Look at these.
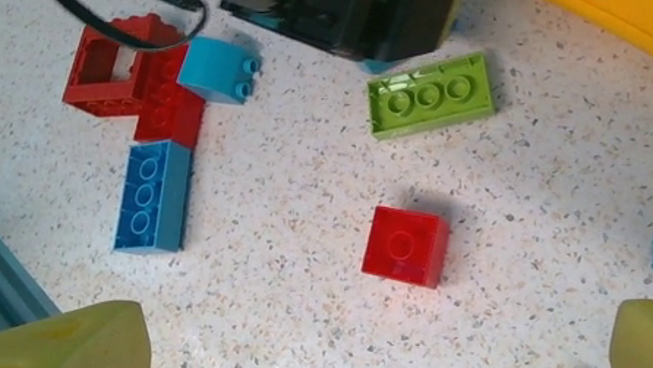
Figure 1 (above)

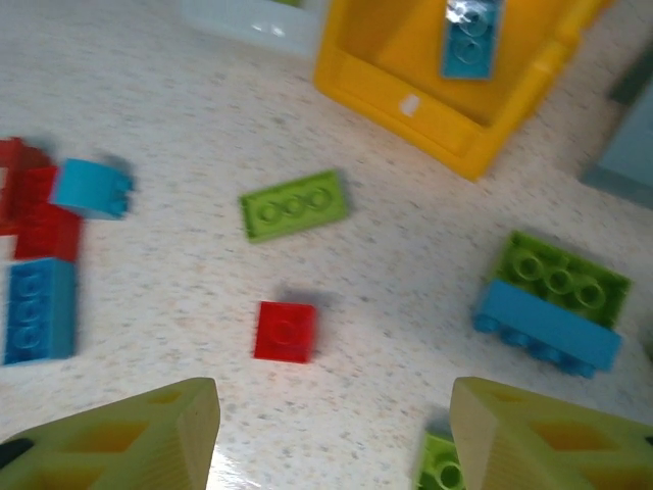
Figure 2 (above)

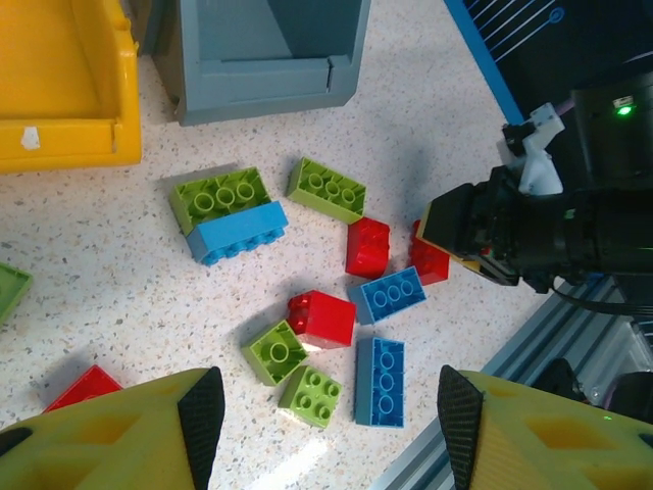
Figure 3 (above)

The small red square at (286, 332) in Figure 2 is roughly 3.3 centimetres across.
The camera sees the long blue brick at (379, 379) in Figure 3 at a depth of 29.7 centimetres.
